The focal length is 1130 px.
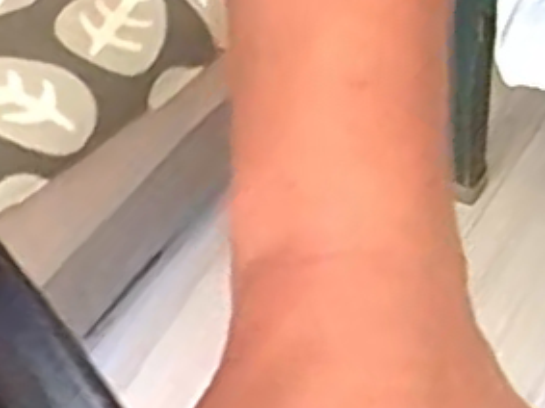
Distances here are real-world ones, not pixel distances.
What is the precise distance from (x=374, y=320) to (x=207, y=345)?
4.226ft

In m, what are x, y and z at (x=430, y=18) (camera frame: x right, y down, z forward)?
(0.033, -0.039, 0.236)

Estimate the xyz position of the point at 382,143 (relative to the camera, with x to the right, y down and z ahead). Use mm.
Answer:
(22, -12, 228)

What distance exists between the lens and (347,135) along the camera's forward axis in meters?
0.227

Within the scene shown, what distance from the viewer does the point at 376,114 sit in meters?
0.229

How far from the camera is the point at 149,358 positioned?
59.25 inches

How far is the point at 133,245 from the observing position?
59.98 inches

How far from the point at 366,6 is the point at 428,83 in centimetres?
2.2

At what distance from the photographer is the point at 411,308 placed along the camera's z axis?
22.2 cm

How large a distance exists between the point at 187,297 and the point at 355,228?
4.206 ft

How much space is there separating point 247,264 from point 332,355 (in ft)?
0.097

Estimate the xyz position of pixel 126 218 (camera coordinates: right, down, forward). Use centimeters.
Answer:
(-19.5, 1.8, 152.0)

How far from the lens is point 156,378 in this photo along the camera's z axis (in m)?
1.500

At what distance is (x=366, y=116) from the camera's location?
0.749ft

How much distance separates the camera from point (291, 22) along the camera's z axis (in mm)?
230

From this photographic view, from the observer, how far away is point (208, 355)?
149.5 centimetres

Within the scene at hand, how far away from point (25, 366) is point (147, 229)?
1347 mm
